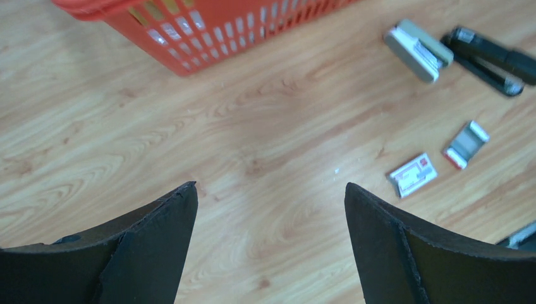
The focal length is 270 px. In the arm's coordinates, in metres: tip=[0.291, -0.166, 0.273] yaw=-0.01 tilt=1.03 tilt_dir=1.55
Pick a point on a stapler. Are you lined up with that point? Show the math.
Stapler: pixel (501, 66)
Where the gripper would land if it went straight down: (266, 191)
Gap right in the image ≈ 0.346 m
Gap up in the image ≈ 0.186 m
Image right, in the arm's axes = (cos(yaw), sin(yaw)) = (cos(-0.01), sin(-0.01)) = (1.000, -0.010)
Image up, in the arm's axes = (-sin(yaw), cos(yaw)) = (0.010, 1.000)
Move = gap right × image right + gap up × image up = 0.346 × (1.000, -0.010) + 0.186 × (0.010, 1.000) = (0.348, 0.183) m
New position = tip + move = (0.291, -0.166) + (0.348, 0.183) = (0.639, 0.017) m
Length of the move = √(0.348² + 0.183²) = 0.393 m
Lined up (within 0.02 m)? 0.393 ≥ 0.02, so no
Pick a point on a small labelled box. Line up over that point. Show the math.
Small labelled box: pixel (471, 139)
Where the gripper would land if it went straight down: (266, 191)
Gap right in the image ≈ 0.321 m
Gap up in the image ≈ 0.084 m
Image right, in the arm's axes = (cos(yaw), sin(yaw)) = (cos(-0.01), sin(-0.01)) = (1.000, -0.010)
Image up, in the arm's axes = (-sin(yaw), cos(yaw)) = (0.010, 1.000)
Move = gap right × image right + gap up × image up = 0.321 × (1.000, -0.010) + 0.084 × (0.010, 1.000) = (0.322, 0.081) m
New position = tip + move = (0.291, -0.166) + (0.322, 0.081) = (0.613, -0.085) m
Length of the move = √(0.322² + 0.081²) = 0.332 m
Lined up already (within 0.02 m)? 0.332 ≥ 0.02, so no
